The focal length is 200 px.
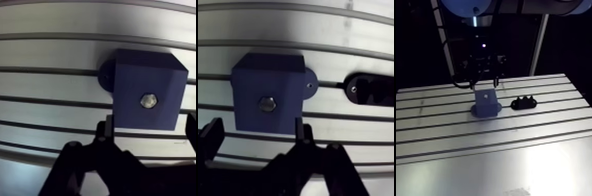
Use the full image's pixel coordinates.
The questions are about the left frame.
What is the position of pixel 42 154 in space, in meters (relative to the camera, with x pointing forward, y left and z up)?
(0.355, 0.104, -0.105)

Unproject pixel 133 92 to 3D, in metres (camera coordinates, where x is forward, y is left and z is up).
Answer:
(0.203, -0.036, 0.006)

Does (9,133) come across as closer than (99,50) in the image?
No

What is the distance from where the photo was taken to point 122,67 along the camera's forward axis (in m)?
0.19

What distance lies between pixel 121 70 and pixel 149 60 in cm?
4.0

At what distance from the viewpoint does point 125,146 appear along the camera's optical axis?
1.073 ft

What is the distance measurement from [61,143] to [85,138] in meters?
0.04

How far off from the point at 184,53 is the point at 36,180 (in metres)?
0.36

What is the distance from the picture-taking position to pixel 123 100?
0.21 m

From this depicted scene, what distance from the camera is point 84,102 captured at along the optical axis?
30.1 cm

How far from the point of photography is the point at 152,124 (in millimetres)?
218

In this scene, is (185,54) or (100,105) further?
(100,105)

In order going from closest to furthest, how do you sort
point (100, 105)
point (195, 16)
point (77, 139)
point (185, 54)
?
point (195, 16) → point (185, 54) → point (100, 105) → point (77, 139)

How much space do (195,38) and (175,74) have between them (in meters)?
0.09

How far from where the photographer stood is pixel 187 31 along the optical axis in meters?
0.23

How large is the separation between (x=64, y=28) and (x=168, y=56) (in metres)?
0.14

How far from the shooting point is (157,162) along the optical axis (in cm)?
33.8

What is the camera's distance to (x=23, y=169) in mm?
363

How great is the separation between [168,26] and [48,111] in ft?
0.70

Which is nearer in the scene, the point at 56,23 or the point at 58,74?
the point at 56,23

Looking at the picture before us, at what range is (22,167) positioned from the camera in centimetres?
36.0

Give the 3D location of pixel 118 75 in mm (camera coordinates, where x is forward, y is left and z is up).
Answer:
(196, -20, 22)

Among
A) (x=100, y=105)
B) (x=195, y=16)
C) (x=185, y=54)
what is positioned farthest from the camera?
(x=100, y=105)
